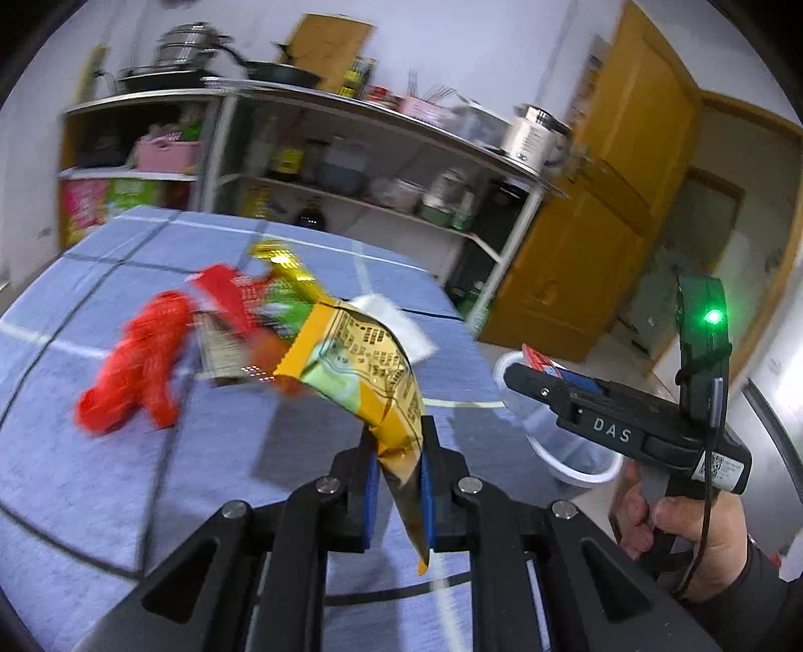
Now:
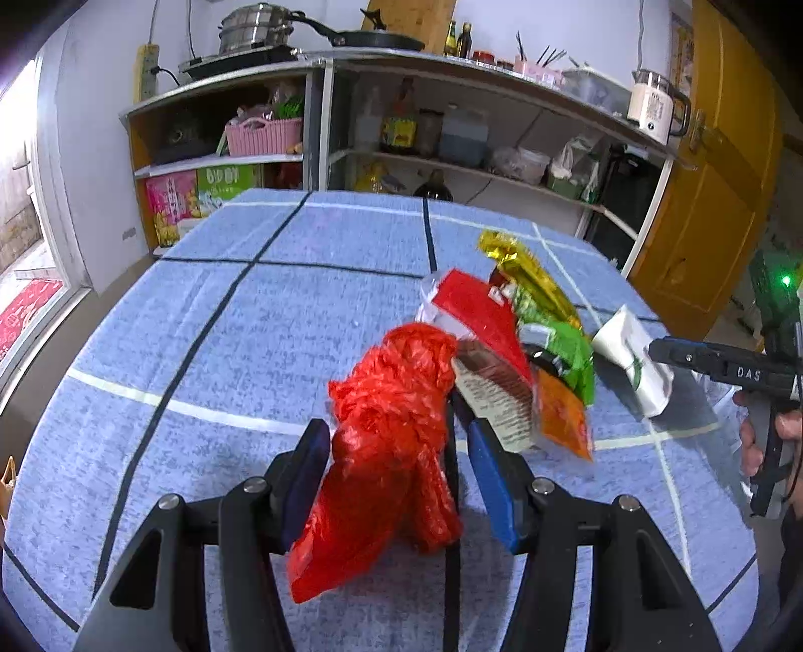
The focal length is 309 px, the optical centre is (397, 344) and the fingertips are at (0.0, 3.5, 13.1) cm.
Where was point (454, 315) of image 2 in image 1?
[206, 293]
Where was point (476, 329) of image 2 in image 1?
[217, 302]
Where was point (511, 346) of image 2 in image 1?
[239, 313]
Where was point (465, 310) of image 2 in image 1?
[211, 289]
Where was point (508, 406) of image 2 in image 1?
[238, 351]
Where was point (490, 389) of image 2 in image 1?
[230, 341]
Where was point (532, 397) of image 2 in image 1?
[248, 346]
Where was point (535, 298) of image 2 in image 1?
[295, 288]
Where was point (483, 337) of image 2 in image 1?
[221, 308]
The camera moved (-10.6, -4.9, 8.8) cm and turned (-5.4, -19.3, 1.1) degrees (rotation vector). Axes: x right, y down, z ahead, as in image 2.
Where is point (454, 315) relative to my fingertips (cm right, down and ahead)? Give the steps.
Match in image 1: (206, 293)
Lens distortion: too large to triangulate
Depth ≈ 15.2 cm
Right of the camera = (x - centre x) × depth / focal length = (454 - 397) × 15.2 / 309 = 2.8 cm
Down from the camera = (y - centre y) × depth / focal length = (315 - 344) × 15.2 / 309 = -1.4 cm
From the fingertips = (right, down, depth) - fingertips = (2.8, -1.4, 15.2) - (0.0, 3.5, 13.1) = (2.8, -4.9, 2.1) cm
Between the fingers? no
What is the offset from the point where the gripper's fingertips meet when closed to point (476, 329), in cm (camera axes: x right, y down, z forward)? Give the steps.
Match in image 1: (217, 302)
Lens distortion: too large to triangulate
Depth ≈ 15.2 cm
Right of the camera = (x - centre x) × depth / focal length = (476 - 397) × 15.2 / 309 = 3.9 cm
Down from the camera = (y - centre y) × depth / focal length = (329 - 344) × 15.2 / 309 = -0.7 cm
From the fingertips = (right, down, depth) - fingertips = (3.9, -0.7, 15.2) - (0.0, 3.5, 13.1) = (3.9, -4.2, 2.1) cm
Between the fingers? no
